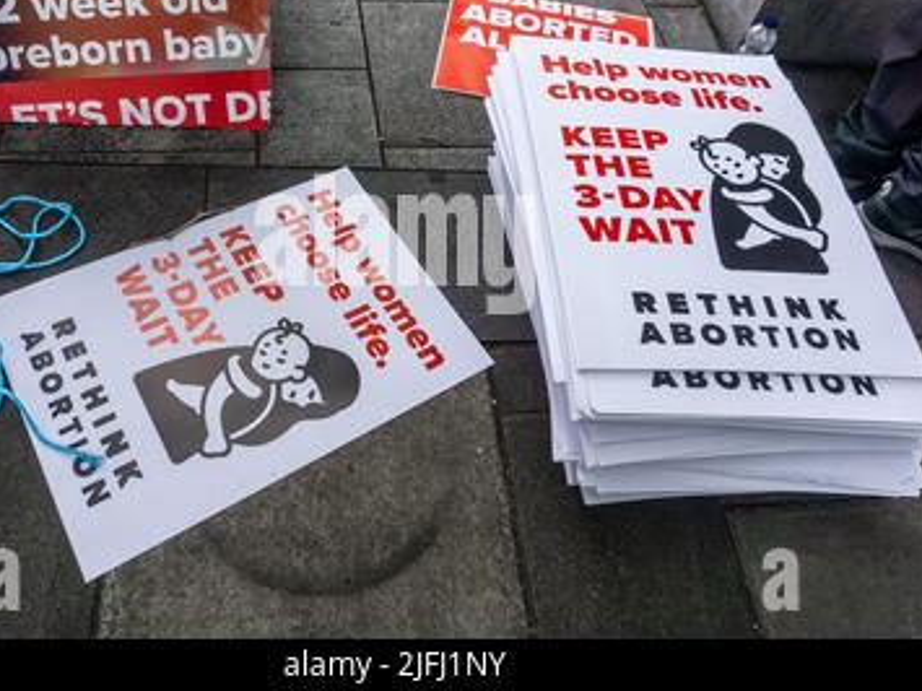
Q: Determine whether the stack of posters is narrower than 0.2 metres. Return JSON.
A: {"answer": false}
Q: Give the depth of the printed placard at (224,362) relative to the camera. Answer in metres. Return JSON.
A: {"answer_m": 1.25}
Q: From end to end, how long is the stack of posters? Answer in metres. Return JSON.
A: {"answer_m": 0.64}
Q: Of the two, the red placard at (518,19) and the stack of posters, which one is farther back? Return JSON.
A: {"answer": "red placard"}
